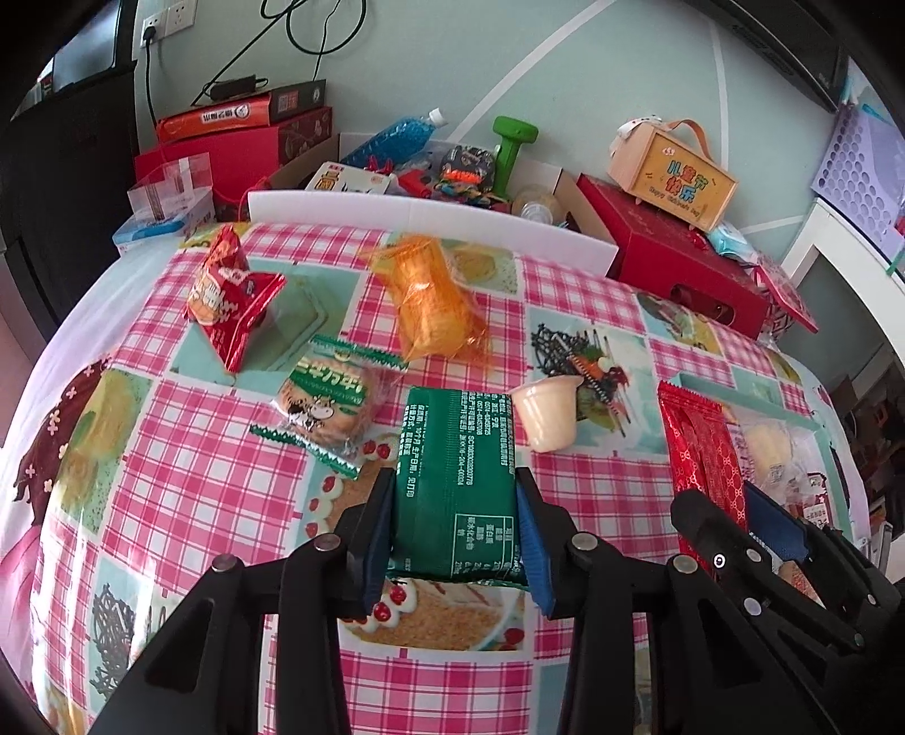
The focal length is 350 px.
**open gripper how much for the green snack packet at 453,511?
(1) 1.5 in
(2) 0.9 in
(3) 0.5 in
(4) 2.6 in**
(1) 1.5 in

